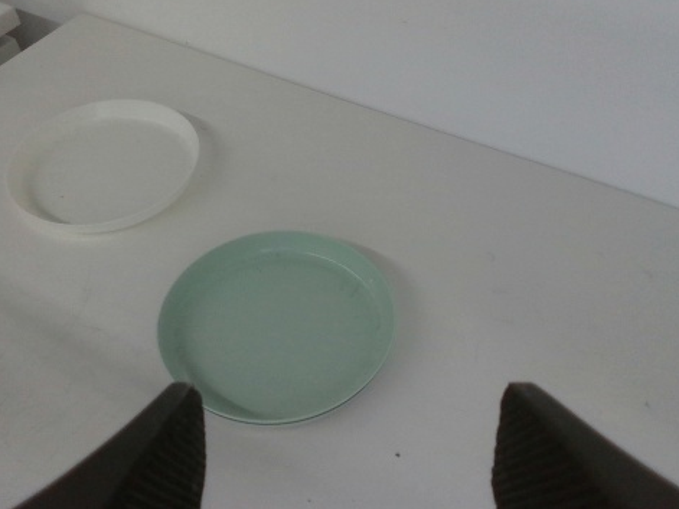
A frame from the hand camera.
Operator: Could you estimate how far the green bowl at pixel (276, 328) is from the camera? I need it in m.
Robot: 0.515
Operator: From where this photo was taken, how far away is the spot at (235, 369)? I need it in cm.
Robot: 49.0
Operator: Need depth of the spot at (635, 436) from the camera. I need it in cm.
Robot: 45.7
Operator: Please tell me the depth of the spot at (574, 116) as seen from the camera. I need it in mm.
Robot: 594
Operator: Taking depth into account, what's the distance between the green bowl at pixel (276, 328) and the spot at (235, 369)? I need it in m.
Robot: 0.048
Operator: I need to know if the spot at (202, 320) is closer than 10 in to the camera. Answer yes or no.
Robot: no
